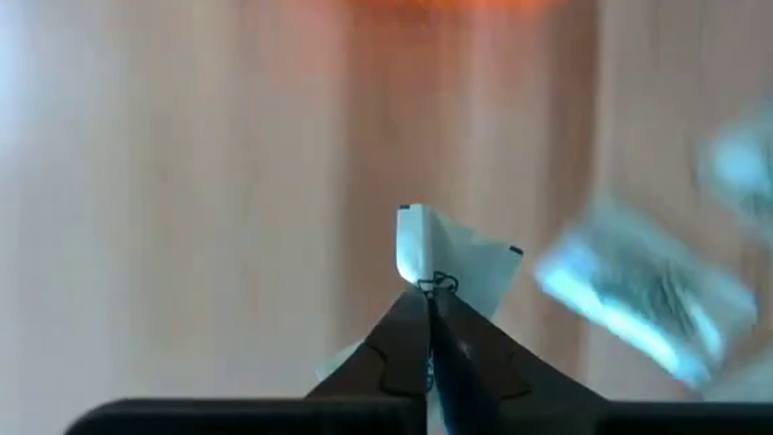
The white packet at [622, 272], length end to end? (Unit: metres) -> 0.064 metres
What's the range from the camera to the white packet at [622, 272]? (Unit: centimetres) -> 14.6 centimetres
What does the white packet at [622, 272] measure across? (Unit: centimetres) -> 3.7 centimetres
